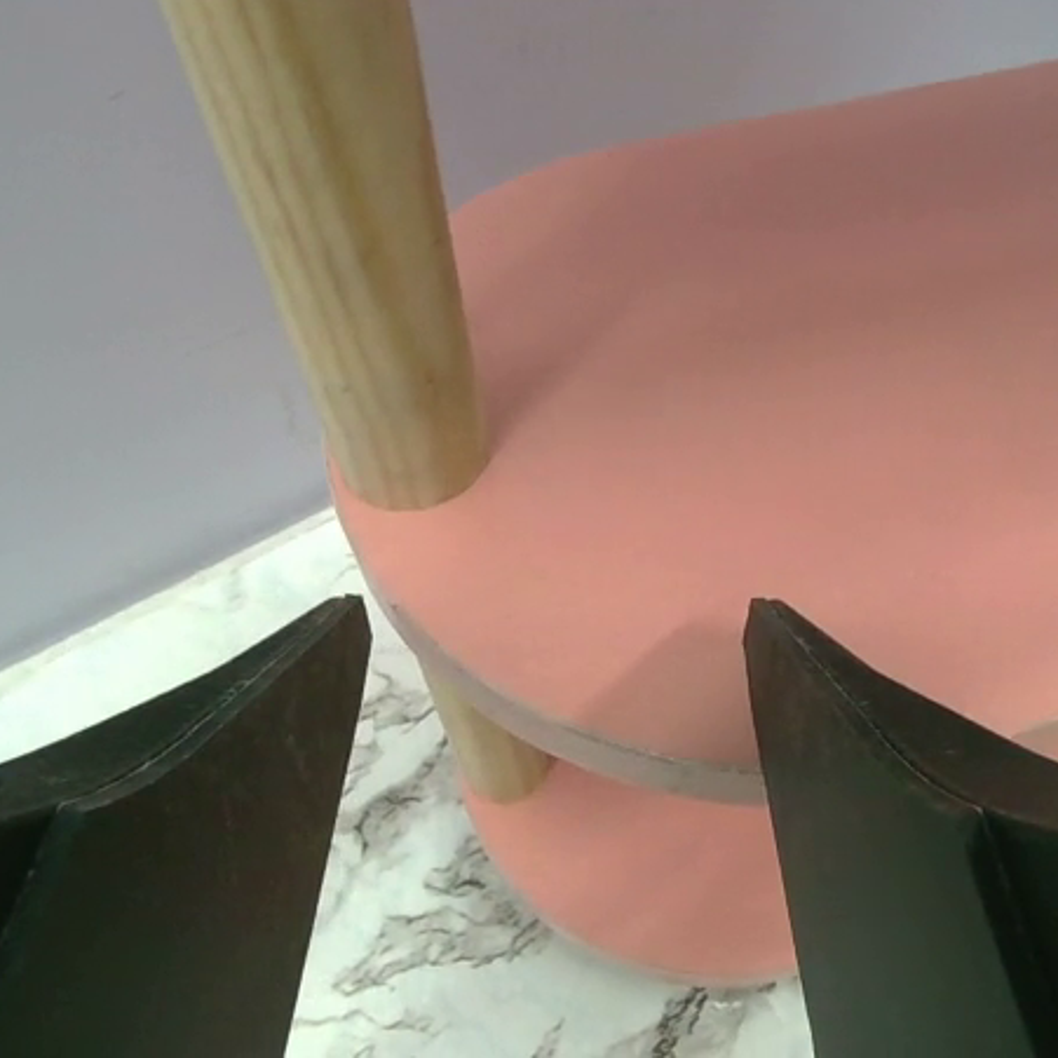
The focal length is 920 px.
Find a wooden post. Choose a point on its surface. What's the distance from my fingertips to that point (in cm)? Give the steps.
Where the fingertips would meet: at (555, 622), depth: about 14.9 cm
Wooden post: at (294, 31), depth: about 11.7 cm
Ahead = object depth - fingertip depth = 11.7 - 14.9 = -3.2 cm
Right of the fingertips: about -3.2 cm
Down from the fingertips: about -8.0 cm
Total distance = sqrt(ahead^2 + right^2 + down^2) = sqrt((-3.2)^2 + (-3.2)^2 + (-8.0)^2) = 9.2 cm
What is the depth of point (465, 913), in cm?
31.3
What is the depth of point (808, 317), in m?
0.218
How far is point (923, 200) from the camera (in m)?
0.246
